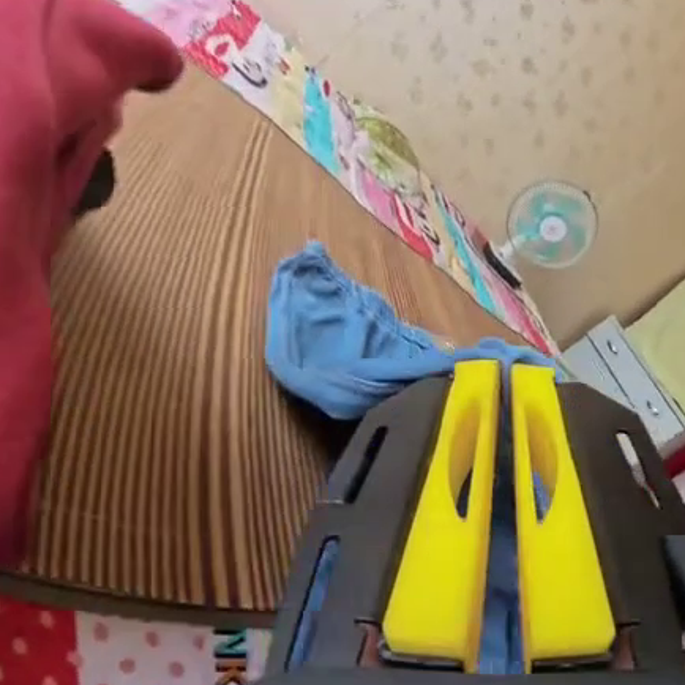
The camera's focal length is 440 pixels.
Operator: For the spot at (x=314, y=7) and the spot at (x=182, y=480), how much farther from the camera is the first (cm)?
Robot: 106.4
Operator: For this image, determine the depth of the spot at (x=321, y=188). In cm, please.
Robot: 87.7
Operator: What's the z-distance of the spot at (x=193, y=398) from the camera (cm)?
Robot: 36.3
Operator: distance camera the spot at (x=586, y=348)
In cm, please.
Robot: 244.3
Operator: How much distance separates the camera from the spot at (x=496, y=130) (cm)?
Robot: 169.5
Operator: How far back from the lens is the spot at (x=340, y=223) (cm)?
Robot: 83.9
